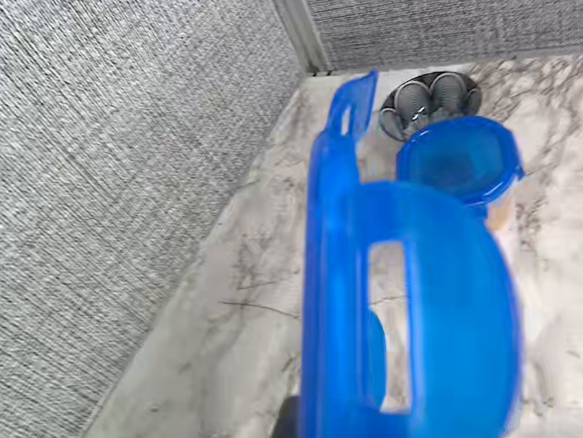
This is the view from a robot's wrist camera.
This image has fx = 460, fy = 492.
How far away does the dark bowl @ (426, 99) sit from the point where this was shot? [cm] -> 52.8
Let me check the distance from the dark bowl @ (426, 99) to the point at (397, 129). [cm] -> 5.7
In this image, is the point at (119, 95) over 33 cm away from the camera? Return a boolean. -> True
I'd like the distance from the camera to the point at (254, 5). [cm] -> 69.2
